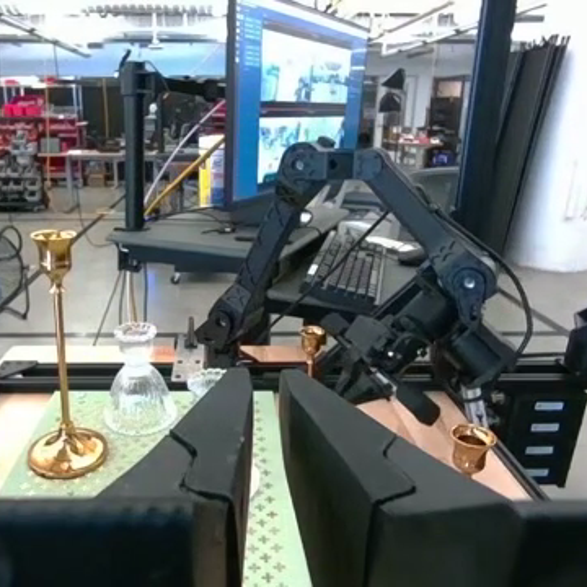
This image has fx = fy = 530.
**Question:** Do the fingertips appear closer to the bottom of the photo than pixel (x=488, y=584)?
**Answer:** No.

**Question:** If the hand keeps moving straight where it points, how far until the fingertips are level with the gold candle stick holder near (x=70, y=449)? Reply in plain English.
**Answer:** The axial distance from the jaws to the gold candle stick holder near (x=70, y=449) is 28.0 cm.

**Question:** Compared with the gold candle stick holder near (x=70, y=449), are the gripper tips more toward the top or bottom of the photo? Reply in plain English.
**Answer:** The gripper tips are closer to the top edge than the gold candle stick holder near (x=70, y=449).

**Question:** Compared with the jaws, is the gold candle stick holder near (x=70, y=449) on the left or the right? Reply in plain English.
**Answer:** The side of the gripper that the gold candle stick holder near (x=70, y=449) is on is the left.

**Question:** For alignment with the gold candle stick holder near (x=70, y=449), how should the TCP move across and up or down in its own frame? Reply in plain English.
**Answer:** To center the gold candle stick holder near (x=70, y=449) on the tool axis, the gripper moves 13.6 cm left and 21.7 cm down.

